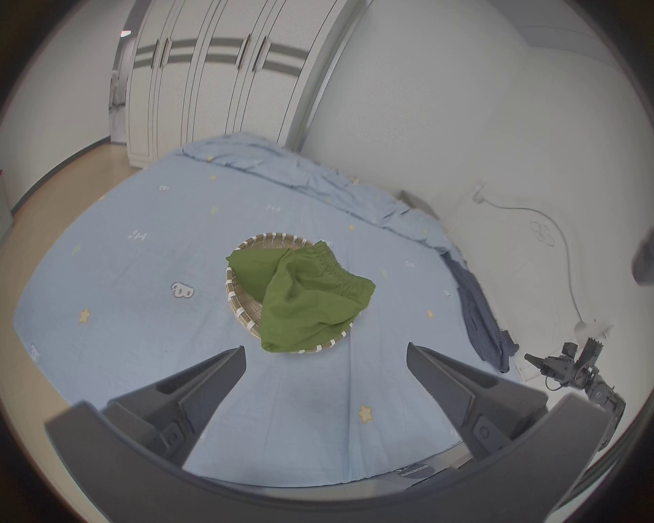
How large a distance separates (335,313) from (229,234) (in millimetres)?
364

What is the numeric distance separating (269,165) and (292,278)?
2.219ft

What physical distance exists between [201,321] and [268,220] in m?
0.37

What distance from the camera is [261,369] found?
274 mm

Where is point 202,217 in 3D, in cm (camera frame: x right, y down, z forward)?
(-36.6, -13.1, 44.6)

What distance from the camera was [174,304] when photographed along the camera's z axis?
272 mm

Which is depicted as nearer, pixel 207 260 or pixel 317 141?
pixel 207 260

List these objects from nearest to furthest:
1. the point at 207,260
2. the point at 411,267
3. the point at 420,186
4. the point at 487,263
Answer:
the point at 207,260 < the point at 411,267 < the point at 487,263 < the point at 420,186

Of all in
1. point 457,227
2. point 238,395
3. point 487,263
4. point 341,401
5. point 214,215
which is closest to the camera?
point 238,395

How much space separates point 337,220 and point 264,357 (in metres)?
0.58

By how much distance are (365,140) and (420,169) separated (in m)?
0.66

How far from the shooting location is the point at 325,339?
10.87 inches

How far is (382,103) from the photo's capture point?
1.18m

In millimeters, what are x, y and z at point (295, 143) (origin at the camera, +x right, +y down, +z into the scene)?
(-295, -1123, 1467)

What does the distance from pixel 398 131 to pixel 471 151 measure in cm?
81.9

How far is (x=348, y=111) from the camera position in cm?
126.0

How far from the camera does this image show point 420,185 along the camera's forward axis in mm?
1705

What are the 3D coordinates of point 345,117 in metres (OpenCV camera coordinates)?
(0.169, -1.288, 1.298)

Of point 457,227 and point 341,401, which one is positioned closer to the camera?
point 341,401

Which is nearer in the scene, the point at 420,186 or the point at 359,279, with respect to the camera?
the point at 359,279

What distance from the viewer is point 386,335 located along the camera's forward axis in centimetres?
43.5

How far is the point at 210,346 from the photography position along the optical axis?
0.26 metres

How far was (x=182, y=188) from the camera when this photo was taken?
1.600 feet
